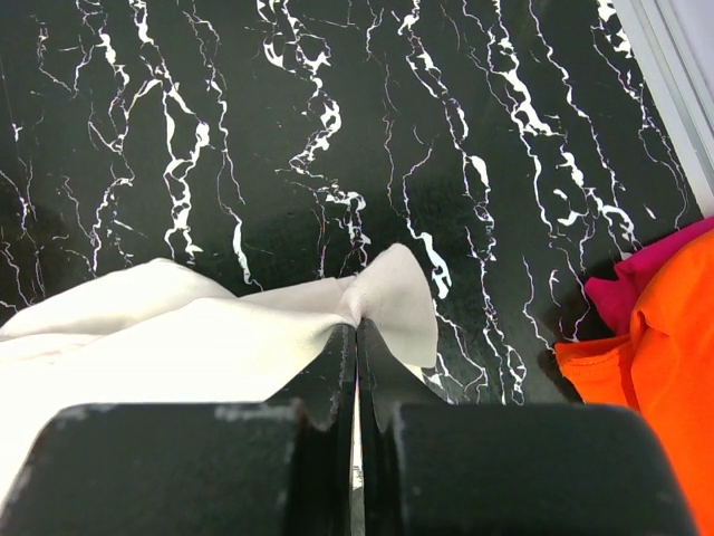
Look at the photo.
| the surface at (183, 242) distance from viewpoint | 14 inches. |
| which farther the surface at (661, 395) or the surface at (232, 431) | The surface at (661, 395). |
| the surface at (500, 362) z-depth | 13 inches. |
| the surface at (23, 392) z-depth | 11 inches. |
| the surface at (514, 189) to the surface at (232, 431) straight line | 13 inches. |
